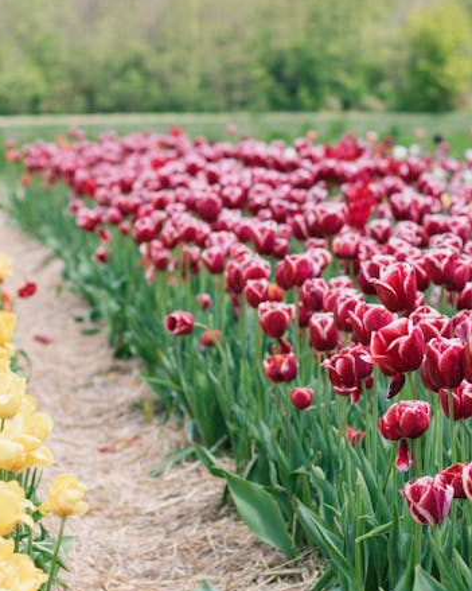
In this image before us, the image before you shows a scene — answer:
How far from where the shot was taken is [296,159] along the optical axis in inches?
235

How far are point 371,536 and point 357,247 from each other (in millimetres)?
1392

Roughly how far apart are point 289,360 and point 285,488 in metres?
0.48

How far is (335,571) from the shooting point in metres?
2.60

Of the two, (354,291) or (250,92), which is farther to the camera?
(250,92)

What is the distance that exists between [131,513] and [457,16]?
51448mm

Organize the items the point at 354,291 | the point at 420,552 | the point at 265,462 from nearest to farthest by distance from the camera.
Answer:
the point at 420,552, the point at 354,291, the point at 265,462

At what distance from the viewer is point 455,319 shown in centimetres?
244

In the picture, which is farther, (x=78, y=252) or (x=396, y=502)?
(x=78, y=252)

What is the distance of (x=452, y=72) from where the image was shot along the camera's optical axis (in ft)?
164

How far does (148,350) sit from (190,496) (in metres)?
1.13

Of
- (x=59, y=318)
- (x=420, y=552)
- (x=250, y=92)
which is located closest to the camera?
(x=420, y=552)

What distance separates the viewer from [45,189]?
406 inches

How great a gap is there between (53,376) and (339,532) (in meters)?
3.38

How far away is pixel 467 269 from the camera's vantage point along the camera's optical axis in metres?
2.90

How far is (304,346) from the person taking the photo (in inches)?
140

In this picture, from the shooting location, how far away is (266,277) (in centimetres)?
343

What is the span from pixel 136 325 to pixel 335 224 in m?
1.66

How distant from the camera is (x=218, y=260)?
3.98 metres

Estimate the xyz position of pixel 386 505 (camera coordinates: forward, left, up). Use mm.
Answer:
(2458, -372, -518)

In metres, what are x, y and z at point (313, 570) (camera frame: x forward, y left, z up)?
(3.07, -0.24, -0.84)

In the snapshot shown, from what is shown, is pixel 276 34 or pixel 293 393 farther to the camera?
pixel 276 34

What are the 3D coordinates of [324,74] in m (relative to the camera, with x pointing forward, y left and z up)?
(54.34, -4.88, 12.13)
